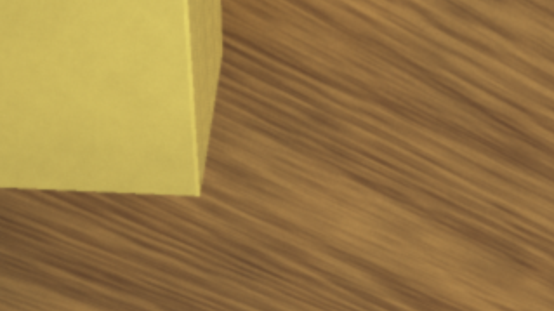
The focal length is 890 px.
Operator: which is nearer, point (501, 58) or point (165, 181)
Robot: point (165, 181)
Operator: In terms of depth, which comes first from the camera: the cube located at (61, 33) or point (204, 216)?
Robot: the cube located at (61, 33)
Operator: In terms of depth, which comes first from the camera: point (372, 89) or point (178, 2)?
Robot: point (178, 2)
Operator: Please report the distance between the lens and point (369, 183).
Robot: 23.2 cm
